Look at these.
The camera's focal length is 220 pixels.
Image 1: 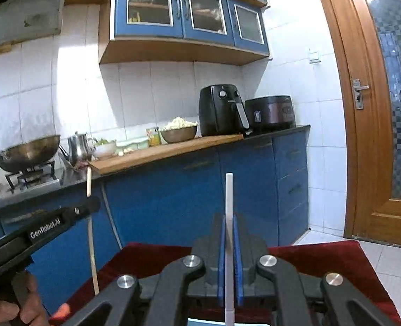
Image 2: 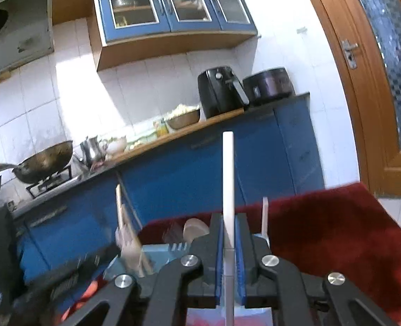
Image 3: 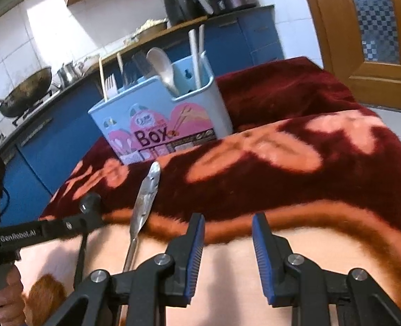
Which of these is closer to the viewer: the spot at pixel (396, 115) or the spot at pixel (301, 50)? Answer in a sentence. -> Of the two, the spot at pixel (396, 115) and the spot at pixel (301, 50), the one nearest the camera is the spot at pixel (396, 115).
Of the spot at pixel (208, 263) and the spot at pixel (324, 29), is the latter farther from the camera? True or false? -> True.
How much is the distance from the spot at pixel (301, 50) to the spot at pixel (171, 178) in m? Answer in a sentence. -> A string stretched from the spot at pixel (301, 50) to the spot at pixel (171, 178) would measure 1.471 metres.
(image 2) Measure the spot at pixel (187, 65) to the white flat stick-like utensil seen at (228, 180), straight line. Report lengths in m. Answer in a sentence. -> The spot at pixel (187, 65) and the white flat stick-like utensil seen at (228, 180) sit about 1.439 metres from each other.
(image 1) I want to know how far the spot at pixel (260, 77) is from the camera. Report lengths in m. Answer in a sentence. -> The camera sees the spot at pixel (260, 77) at a depth of 1.495 metres.
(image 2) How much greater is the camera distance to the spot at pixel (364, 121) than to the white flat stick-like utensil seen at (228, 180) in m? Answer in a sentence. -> Relative to the camera, the spot at pixel (364, 121) is deeper than the white flat stick-like utensil seen at (228, 180) by 0.877 metres.
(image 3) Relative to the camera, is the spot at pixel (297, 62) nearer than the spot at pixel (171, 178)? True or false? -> False.
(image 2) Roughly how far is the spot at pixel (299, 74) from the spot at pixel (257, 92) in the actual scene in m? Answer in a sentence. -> The real-world distance between the spot at pixel (299, 74) and the spot at pixel (257, 92) is approximately 0.343 metres.
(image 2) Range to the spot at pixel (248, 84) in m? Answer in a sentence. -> The scene depth at the spot at pixel (248, 84) is 1.305 metres.
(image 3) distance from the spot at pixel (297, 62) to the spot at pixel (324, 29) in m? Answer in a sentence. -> The real-world distance between the spot at pixel (297, 62) and the spot at pixel (324, 29) is approximately 1.027 metres.
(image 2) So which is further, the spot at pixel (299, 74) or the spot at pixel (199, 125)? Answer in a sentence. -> Comparing how far the spot at pixel (299, 74) and the spot at pixel (199, 125) are from the camera, the farther is the spot at pixel (299, 74).
